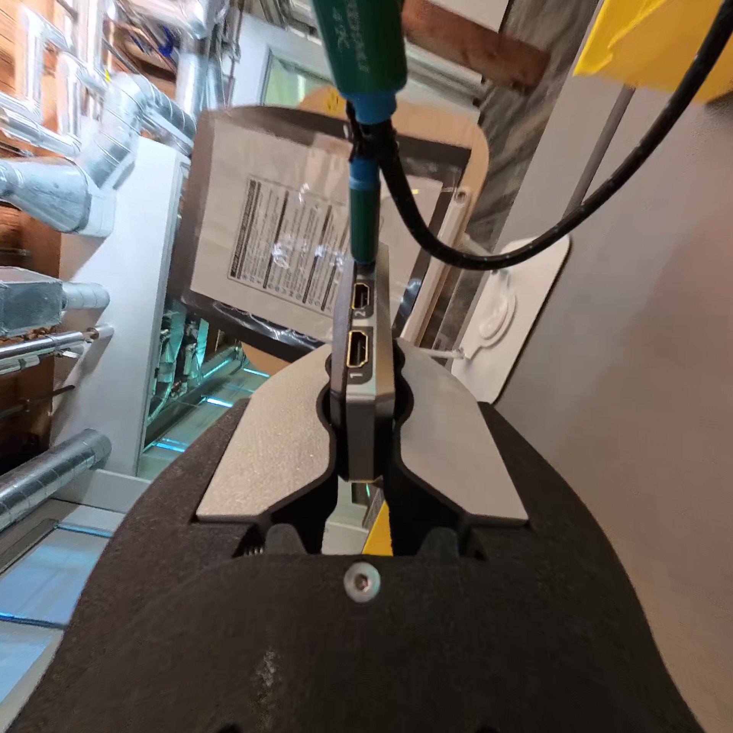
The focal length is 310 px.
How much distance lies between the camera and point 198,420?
4.91 meters

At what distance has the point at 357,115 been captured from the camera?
0.08m

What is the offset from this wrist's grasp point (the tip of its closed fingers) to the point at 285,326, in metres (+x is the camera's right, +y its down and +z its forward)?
(-0.104, -0.043, 0.257)

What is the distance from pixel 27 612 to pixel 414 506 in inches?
142.40

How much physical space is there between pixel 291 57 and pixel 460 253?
451.7cm

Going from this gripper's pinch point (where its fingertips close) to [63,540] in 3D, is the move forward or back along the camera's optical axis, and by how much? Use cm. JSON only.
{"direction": "forward", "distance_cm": 253.2}

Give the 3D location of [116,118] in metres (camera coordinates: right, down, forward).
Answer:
(-1.652, -1.637, 2.033)

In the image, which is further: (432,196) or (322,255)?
(322,255)

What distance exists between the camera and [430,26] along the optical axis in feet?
6.99

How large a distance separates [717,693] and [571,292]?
0.29 metres

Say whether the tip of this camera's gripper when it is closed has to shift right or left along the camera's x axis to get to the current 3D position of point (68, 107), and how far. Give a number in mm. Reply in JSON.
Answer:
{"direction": "left", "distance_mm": 1818}

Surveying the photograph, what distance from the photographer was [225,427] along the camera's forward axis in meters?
0.08

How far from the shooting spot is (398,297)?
1.149 feet

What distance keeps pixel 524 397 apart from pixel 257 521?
1.118 feet

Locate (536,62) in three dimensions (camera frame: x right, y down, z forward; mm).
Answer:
(1226, -2194, 2216)

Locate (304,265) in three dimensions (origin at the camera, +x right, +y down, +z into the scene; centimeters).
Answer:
(-7.7, -12.4, 37.9)

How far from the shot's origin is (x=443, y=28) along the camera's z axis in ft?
7.02

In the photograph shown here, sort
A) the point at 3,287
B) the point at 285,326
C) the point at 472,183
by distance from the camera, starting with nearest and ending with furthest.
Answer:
1. the point at 472,183
2. the point at 285,326
3. the point at 3,287

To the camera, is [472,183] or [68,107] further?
[68,107]

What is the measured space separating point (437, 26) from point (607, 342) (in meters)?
3.01

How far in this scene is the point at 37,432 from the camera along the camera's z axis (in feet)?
9.38

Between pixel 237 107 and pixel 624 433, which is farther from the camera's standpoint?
pixel 237 107

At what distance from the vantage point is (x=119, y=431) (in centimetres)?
289.4

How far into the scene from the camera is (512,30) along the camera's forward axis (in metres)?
3.36

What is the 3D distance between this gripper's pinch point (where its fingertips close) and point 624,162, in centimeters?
14.4

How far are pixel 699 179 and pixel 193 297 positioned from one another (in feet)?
1.71

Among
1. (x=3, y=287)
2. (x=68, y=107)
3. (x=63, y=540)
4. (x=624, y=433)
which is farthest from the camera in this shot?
(x=63, y=540)
